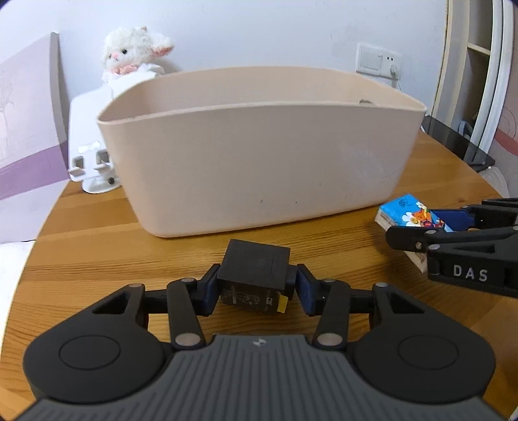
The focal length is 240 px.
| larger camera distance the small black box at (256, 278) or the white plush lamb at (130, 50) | the white plush lamb |
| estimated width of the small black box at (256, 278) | 4.4 centimetres |
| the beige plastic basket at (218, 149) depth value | 14.8 centimetres |
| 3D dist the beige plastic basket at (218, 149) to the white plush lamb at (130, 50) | 40.2 centimetres |
